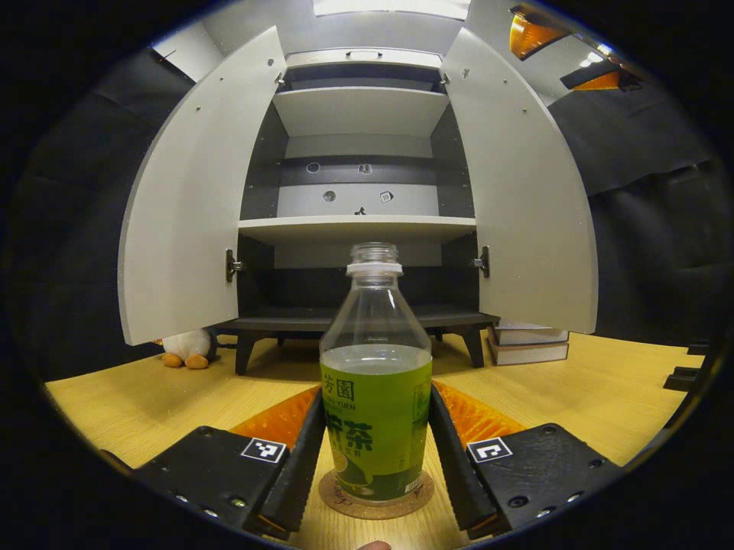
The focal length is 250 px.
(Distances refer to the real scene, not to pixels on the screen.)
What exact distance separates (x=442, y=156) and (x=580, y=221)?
51.7 centimetres

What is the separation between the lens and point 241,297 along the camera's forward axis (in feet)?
1.325

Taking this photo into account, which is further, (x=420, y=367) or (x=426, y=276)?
(x=426, y=276)

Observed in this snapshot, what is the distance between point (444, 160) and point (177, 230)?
62.9 cm

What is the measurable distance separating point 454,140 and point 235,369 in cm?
74.3

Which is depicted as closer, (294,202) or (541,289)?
(541,289)

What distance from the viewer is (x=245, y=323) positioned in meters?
0.373

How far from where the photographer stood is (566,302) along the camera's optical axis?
20.1 cm

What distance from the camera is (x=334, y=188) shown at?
659 mm

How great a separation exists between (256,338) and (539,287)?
45.9cm

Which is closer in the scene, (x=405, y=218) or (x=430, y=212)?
(x=405, y=218)

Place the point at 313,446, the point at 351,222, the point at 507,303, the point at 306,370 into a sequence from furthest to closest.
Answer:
the point at 306,370
the point at 351,222
the point at 507,303
the point at 313,446

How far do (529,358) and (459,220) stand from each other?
1.141 feet

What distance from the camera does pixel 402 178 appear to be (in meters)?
0.669

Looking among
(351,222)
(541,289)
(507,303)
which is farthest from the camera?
(351,222)

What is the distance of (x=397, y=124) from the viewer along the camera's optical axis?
619 millimetres

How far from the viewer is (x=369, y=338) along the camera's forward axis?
108mm

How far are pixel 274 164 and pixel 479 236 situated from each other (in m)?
0.564

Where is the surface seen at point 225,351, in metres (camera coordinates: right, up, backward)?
(-0.375, -0.225, -0.541)

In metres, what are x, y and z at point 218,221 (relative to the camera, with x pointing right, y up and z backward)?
(-0.227, 0.092, -0.316)

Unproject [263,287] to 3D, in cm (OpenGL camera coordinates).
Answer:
(-24.1, -3.2, -53.3)

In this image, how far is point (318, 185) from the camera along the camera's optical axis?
2.155ft

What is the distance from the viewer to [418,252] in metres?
0.640
